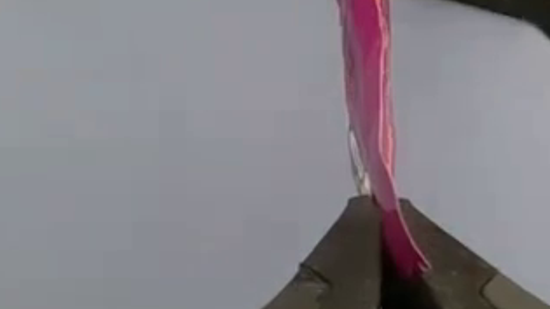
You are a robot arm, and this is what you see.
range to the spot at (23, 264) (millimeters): 287
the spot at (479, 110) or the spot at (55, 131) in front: spot at (55, 131)
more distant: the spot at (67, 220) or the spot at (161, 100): spot at (161, 100)
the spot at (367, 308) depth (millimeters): 64
